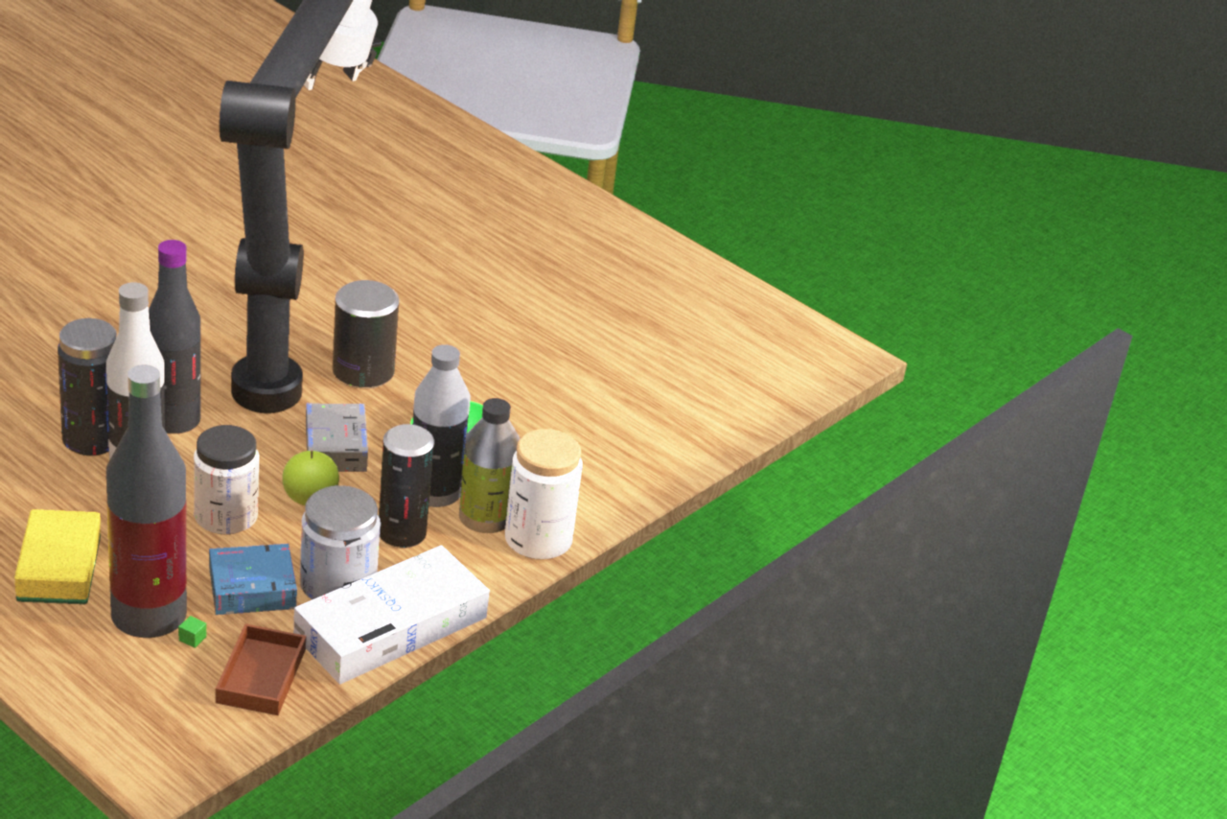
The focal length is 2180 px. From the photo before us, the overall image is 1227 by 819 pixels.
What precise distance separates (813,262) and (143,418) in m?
2.371

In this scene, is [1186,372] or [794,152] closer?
[1186,372]

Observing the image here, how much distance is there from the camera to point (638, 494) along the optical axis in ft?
8.086

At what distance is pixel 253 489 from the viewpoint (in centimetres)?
231.0

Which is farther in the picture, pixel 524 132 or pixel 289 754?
pixel 524 132

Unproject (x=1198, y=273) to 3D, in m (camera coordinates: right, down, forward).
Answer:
(1.177, -0.273, 4.382)

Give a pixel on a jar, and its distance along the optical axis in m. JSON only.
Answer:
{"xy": [225, 479], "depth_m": 2.278}

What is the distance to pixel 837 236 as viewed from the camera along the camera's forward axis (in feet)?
14.245

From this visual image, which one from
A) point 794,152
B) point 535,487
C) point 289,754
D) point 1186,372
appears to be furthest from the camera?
point 794,152

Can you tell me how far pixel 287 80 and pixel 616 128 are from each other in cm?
145.6

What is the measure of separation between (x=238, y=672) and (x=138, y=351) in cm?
37.2

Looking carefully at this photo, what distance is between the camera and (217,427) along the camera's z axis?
230.7 cm

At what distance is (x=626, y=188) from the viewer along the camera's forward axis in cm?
440.0

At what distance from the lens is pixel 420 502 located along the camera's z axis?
2.309 metres

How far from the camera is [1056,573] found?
8.872 feet

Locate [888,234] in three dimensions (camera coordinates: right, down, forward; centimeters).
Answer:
(55.1, -35.1, 437.0)

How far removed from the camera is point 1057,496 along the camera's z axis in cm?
257.0

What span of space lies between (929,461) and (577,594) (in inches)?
47.92
